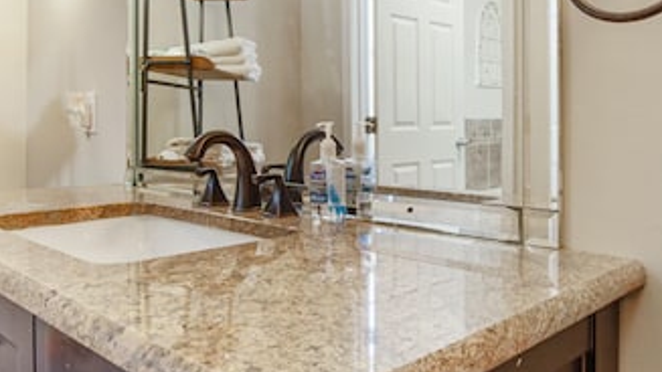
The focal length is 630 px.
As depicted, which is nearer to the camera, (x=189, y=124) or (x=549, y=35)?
(x=549, y=35)

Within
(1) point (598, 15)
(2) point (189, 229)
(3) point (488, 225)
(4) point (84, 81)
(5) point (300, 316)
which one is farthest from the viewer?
(4) point (84, 81)

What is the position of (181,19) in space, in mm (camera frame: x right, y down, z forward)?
(-398, -444, 1616)

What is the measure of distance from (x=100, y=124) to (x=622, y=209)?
167 centimetres

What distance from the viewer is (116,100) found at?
1949mm

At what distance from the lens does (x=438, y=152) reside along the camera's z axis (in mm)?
1040

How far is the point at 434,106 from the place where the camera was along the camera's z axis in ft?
3.41

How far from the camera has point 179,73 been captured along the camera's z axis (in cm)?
163

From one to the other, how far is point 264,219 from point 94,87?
3.80 feet

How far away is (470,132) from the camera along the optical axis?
980 millimetres

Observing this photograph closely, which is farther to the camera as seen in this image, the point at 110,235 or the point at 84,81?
the point at 84,81

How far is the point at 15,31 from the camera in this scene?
2407 mm

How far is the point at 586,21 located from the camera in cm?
84

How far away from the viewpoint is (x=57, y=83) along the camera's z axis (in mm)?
2255

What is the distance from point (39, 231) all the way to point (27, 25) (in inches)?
59.9

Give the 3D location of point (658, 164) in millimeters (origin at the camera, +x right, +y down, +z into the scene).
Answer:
(414, -29, 798)

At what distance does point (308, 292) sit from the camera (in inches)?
27.7

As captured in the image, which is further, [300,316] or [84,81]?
[84,81]

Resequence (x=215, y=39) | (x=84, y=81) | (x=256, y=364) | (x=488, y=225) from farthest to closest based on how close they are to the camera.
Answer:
(x=84, y=81) > (x=215, y=39) > (x=488, y=225) > (x=256, y=364)

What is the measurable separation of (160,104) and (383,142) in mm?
797

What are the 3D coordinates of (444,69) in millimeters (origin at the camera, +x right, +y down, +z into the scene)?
(186, -193, 1015)

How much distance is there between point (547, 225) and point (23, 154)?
87.2 inches

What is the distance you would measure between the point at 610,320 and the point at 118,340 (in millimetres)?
605
